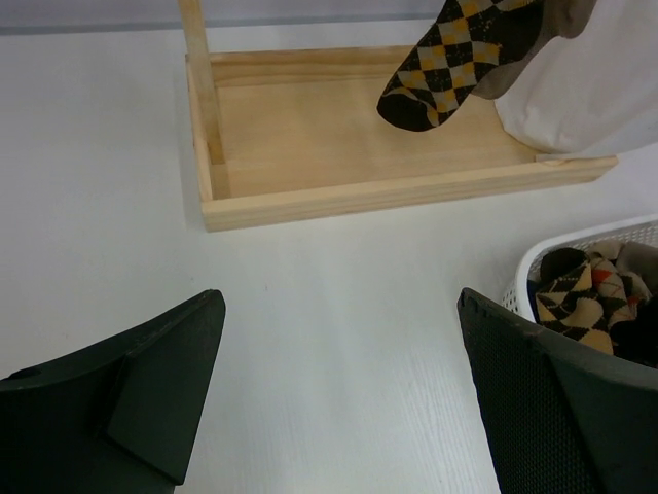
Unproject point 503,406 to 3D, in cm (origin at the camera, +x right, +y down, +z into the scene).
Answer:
(4.5, 4.3, 10.7)

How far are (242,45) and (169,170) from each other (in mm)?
243

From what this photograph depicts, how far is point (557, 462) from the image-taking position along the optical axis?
8.0 cm

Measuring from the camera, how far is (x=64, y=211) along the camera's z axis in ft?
1.544

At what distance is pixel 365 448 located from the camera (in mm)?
418

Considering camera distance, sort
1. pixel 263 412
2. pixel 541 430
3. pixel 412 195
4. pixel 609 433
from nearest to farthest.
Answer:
pixel 609 433 < pixel 541 430 < pixel 263 412 < pixel 412 195

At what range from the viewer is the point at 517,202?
0.569 meters

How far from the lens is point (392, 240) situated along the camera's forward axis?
20.33 inches

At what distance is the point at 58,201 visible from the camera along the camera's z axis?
474 mm

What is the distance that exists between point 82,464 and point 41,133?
57.3cm

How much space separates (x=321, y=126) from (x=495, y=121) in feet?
0.896

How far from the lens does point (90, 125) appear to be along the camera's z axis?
52.0cm

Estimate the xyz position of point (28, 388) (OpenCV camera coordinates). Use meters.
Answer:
(-0.045, 0.021, 0.059)

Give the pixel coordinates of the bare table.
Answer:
(339, 298)

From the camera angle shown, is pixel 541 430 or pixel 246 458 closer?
pixel 541 430

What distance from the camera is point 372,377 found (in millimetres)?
447

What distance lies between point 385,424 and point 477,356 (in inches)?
13.38

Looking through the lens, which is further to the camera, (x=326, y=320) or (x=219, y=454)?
(x=326, y=320)
